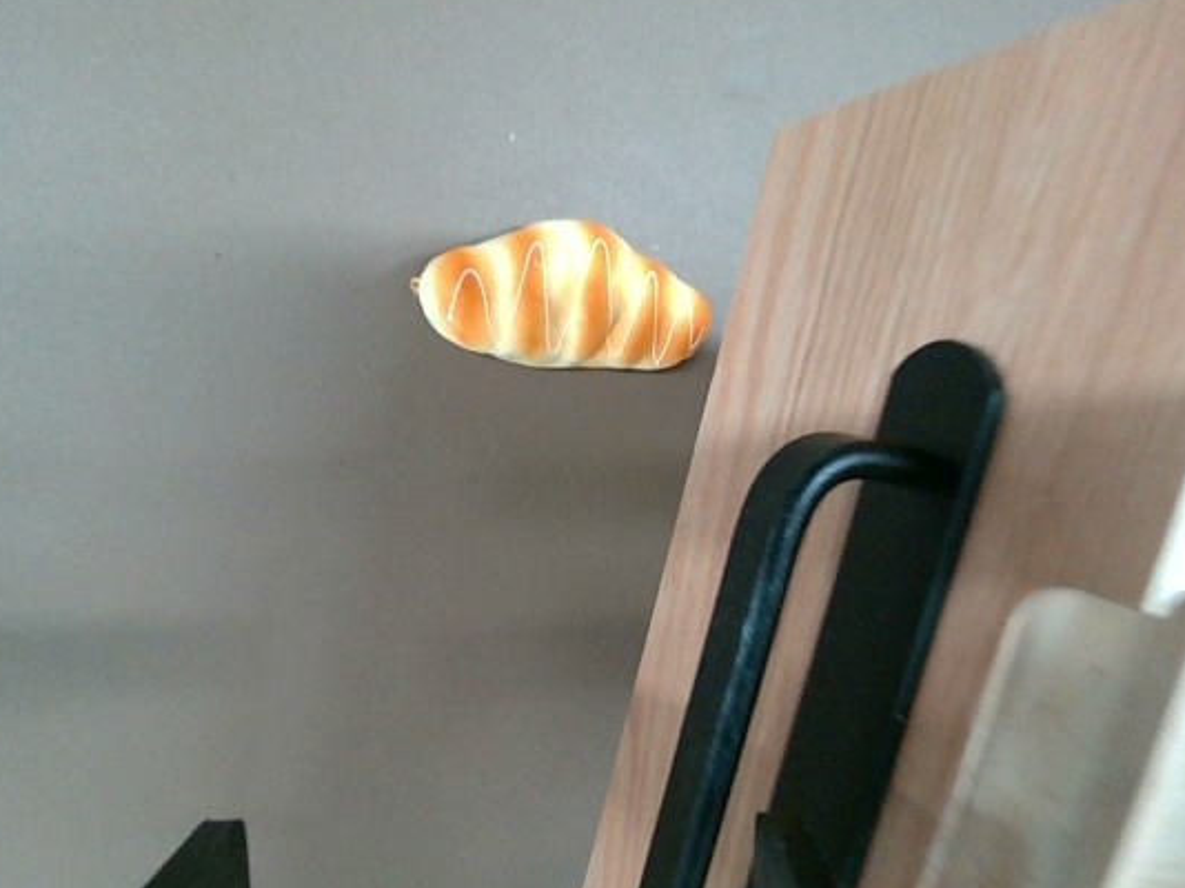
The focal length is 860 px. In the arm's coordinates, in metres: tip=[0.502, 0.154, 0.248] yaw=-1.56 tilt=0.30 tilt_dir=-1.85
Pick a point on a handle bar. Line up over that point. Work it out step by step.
Handle bar: pixel (733, 704)
Going straight down, the gripper lands at: (373, 503)
Gap right in the picture ≈ 0.041 m
Gap up in the picture ≈ 0.018 m (measured parallel to the ground, though from here the point appears below the landing spot)
Picture right, in the arm's axes = (cos(yaw), sin(yaw)) = (cos(-1.56), sin(-1.56)) = (0.011, -1.000)
Picture up, in the arm's axes = (-sin(yaw), cos(yaw)) = (1.000, 0.011)
Move = gap right * picture right + gap up * picture up = 0.041 * (0.011, -1.000) + 0.018 * (1.000, 0.011) = (0.018, -0.041) m
New position = tip + move = (0.502, 0.154) + (0.018, -0.041) = (0.520, 0.113) m
Length of the move = sqrt(0.018^2 + (-0.041)^2) = 0.045 m
Lined up already (within 0.02 m)? 0.045 >= 0.02, so no
